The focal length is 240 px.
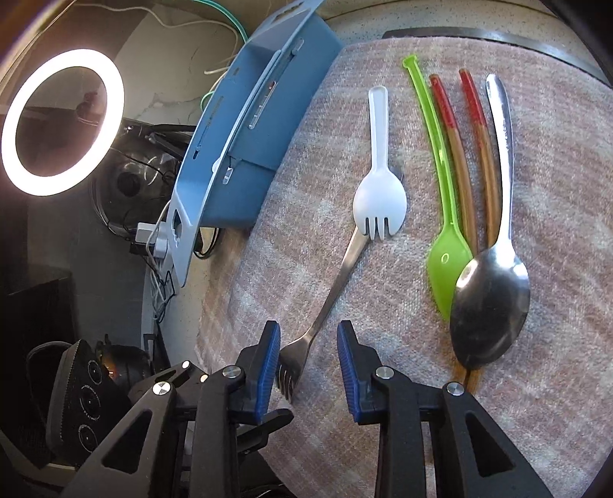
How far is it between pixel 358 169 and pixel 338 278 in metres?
0.070

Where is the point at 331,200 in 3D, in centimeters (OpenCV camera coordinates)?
(1.5, -4.4, 15.1)

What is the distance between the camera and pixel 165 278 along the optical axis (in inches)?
19.43

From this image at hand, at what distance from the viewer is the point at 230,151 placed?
170mm

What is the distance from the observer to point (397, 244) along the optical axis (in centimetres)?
11.7

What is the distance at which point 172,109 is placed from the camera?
360 mm

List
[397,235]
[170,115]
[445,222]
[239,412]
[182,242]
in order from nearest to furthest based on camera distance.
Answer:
[239,412]
[445,222]
[397,235]
[182,242]
[170,115]

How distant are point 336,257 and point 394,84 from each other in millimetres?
130

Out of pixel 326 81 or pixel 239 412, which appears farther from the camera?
pixel 326 81

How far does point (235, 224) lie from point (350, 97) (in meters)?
0.158

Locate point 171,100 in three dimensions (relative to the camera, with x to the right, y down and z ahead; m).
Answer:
(-0.291, -0.354, 0.346)

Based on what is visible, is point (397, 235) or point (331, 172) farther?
point (331, 172)

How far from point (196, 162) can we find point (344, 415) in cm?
35.3

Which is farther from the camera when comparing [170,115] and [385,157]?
[170,115]

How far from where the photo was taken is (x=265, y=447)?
0.178m

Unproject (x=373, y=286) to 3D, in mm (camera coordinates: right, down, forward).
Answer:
(35, 11, 125)

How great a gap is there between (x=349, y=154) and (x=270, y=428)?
18.3 centimetres

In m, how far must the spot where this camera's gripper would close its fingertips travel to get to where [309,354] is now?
0.031

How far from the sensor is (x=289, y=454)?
0.509 ft

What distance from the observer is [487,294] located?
0.070 metres

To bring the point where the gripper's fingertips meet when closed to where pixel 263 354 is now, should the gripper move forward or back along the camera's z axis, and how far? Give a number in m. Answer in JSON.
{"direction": "back", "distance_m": 0.038}

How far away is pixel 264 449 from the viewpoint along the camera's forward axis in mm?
180

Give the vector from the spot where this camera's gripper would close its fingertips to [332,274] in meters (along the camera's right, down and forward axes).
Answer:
(0.014, -0.032, 0.016)

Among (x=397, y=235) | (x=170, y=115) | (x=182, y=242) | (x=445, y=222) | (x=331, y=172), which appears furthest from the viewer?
(x=170, y=115)

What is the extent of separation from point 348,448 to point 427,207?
152mm

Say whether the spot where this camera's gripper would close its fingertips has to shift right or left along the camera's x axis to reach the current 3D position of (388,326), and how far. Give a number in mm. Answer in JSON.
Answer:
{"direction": "right", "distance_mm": 41}

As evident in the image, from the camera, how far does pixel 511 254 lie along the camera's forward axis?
2.59 inches
